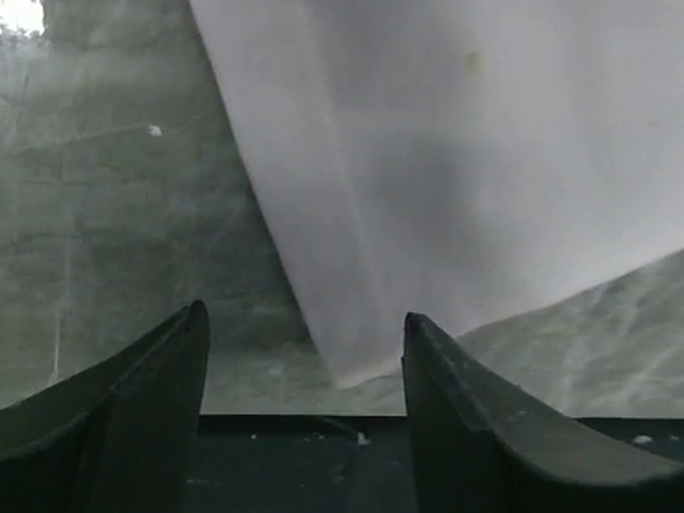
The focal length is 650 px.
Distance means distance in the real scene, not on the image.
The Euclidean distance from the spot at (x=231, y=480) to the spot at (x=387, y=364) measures 2.3in.
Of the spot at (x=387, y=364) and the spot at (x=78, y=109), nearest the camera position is the spot at (x=78, y=109).
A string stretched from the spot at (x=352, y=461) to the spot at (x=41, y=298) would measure 4.0in.
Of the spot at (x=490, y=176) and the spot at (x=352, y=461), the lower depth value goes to the spot at (x=490, y=176).
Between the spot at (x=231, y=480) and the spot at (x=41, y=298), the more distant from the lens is the spot at (x=231, y=480).
